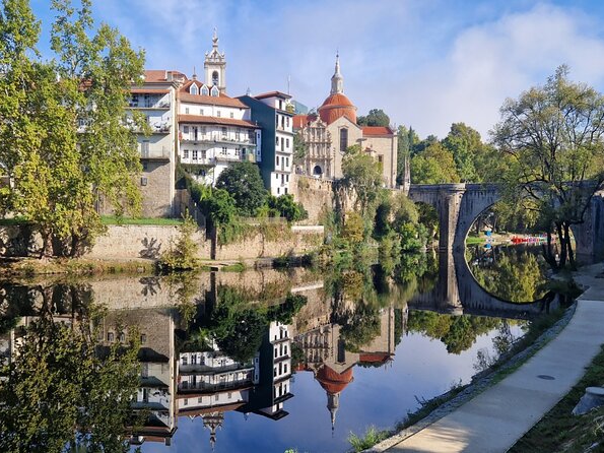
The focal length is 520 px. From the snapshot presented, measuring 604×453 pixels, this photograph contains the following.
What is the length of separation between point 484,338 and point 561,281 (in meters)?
10.9

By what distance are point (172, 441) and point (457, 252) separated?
197ft

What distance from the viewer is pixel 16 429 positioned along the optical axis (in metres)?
10.7

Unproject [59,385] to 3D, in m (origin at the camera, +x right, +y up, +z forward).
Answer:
(-6.18, -4.04, 13.23)

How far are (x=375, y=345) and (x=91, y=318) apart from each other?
11891 mm

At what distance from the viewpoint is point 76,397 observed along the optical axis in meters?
12.5

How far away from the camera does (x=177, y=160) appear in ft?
159

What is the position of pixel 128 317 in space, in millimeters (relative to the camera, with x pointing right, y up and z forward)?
(-7604, -3978, 22785)

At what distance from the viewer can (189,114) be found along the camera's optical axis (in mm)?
52537

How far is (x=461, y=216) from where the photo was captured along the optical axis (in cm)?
6766

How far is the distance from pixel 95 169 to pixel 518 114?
1052 inches

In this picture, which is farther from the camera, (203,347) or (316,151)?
(316,151)

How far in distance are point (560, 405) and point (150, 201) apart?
40.7 m

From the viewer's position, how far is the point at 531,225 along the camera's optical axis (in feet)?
248

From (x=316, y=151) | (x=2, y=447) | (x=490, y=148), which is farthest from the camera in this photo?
(x=316, y=151)

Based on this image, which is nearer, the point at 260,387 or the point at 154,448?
the point at 154,448

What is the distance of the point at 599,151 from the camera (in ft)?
103

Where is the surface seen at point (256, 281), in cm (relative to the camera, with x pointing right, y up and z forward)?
(-320, -387, 3644)

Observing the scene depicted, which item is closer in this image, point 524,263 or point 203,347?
point 203,347

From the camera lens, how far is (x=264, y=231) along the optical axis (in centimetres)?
4710

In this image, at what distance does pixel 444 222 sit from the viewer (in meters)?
68.8

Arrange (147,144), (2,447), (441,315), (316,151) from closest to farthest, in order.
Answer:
(2,447)
(441,315)
(147,144)
(316,151)

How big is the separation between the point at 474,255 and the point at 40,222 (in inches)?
1943
